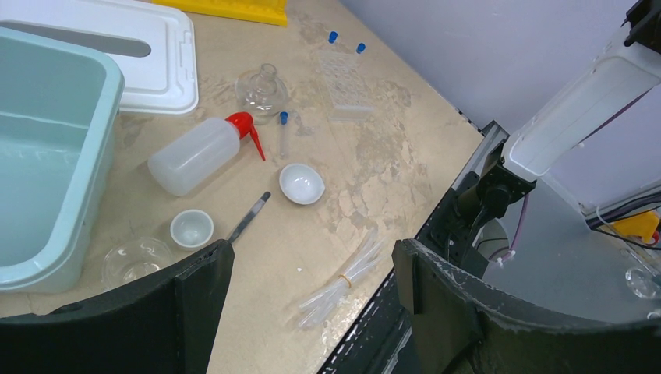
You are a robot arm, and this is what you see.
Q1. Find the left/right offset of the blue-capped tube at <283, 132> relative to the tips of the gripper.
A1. My estimate is 7.4 cm to the left.

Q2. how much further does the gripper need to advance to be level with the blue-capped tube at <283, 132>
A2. Still 34.1 cm.

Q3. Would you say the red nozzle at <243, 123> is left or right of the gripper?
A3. The red nozzle at <243, 123>? left.

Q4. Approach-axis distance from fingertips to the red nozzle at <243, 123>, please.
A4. Something like 29.4 cm.

